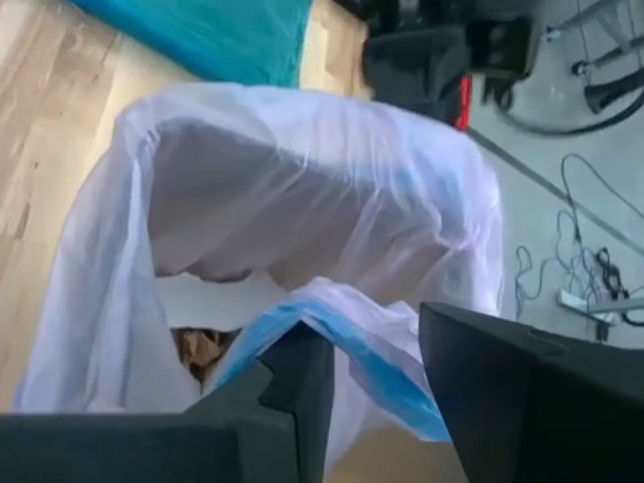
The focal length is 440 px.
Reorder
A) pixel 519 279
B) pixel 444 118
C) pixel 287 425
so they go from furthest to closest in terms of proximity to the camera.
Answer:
pixel 519 279, pixel 444 118, pixel 287 425

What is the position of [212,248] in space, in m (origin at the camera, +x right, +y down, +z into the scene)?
(-0.064, 0.004, 0.255)

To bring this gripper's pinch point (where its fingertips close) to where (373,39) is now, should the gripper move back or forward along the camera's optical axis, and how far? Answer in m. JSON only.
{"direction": "forward", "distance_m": 0.149}

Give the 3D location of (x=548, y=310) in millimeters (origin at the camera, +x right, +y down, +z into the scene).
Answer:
(1280, 391, 2408)

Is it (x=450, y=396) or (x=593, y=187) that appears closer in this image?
(x=450, y=396)

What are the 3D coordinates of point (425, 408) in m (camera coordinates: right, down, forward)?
(0.027, 0.043, 0.109)

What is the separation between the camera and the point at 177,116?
17.2 cm

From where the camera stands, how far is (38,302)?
325mm

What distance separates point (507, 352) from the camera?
2.55 inches

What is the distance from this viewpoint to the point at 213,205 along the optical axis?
22.0 centimetres

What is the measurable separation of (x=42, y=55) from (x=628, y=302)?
3.113 m

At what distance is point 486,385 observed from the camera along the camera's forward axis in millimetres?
64

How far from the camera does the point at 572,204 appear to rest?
290.2 cm

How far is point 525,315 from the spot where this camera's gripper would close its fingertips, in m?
2.418

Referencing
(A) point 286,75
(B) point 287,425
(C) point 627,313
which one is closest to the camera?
(B) point 287,425

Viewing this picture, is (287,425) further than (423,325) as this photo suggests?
No

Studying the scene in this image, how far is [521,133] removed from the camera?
2697mm

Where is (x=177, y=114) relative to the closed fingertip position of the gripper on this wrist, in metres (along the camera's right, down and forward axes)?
(-0.070, -0.069, 0.063)

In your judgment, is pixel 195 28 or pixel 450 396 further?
pixel 195 28

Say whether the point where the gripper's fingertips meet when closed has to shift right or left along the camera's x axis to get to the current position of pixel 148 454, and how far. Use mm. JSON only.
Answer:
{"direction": "left", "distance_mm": 28}

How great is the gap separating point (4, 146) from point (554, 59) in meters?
3.857

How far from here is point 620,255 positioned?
3.209 metres

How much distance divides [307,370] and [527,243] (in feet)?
8.631

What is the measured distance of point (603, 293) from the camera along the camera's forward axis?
2892mm

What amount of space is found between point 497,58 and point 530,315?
2288 mm

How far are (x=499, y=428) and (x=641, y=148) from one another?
5093 millimetres

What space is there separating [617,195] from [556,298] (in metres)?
1.579
